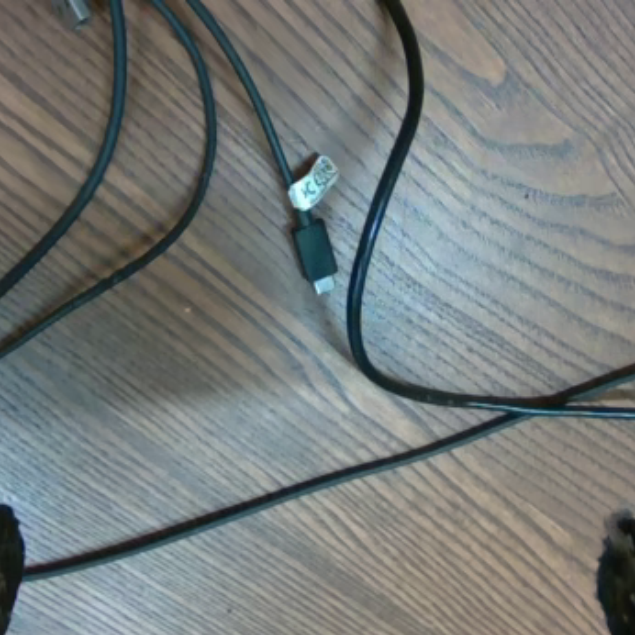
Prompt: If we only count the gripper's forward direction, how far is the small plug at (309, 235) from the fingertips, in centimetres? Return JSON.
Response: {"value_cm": 13.4}

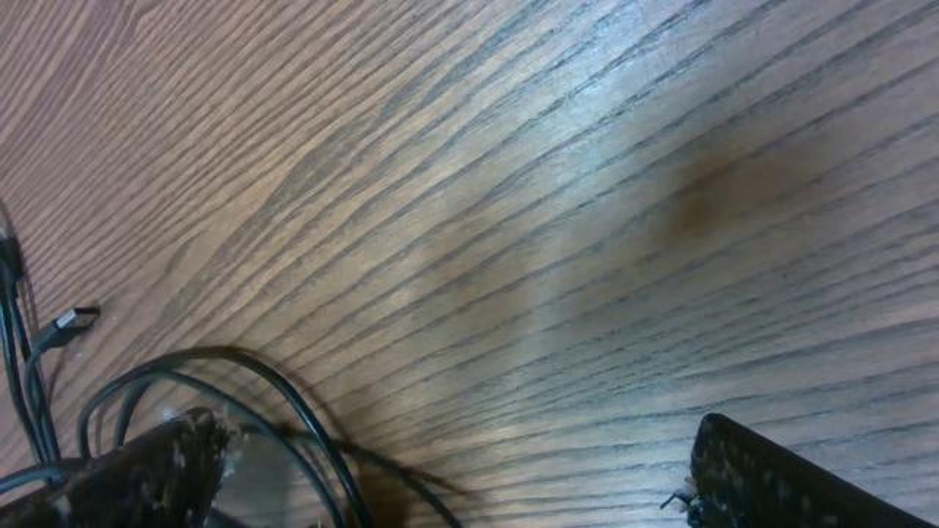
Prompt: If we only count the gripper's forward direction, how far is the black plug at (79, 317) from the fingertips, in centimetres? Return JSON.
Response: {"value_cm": 13.6}

